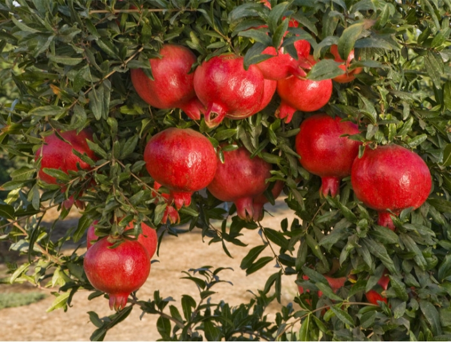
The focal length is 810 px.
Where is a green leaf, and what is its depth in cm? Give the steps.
Pixel: (325, 70)
Endpoints: (307, 75), (338, 67)
Size in pixels = √((338 − 307)² + (75 − 67)²) = 32 px
Actual size ≈ 3.5 cm
Depth = focal length × actual size / size in pixels = 810 × 3.5 / 32 = 88.6 cm
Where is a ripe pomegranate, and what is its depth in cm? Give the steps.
Pixel: (390, 181)
Endpoints: (351, 173), (430, 188)
Size in pixels = √((430 − 351)² + (188 − 173)²) = 80 px
Actual size ≈ 10.1 cm
Depth = focal length × actual size / size in pixels = 810 × 10.1 / 80 = 102.3 cm
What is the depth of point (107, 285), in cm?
107.4
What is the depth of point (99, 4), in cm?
101.3
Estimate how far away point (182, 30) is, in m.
1.010
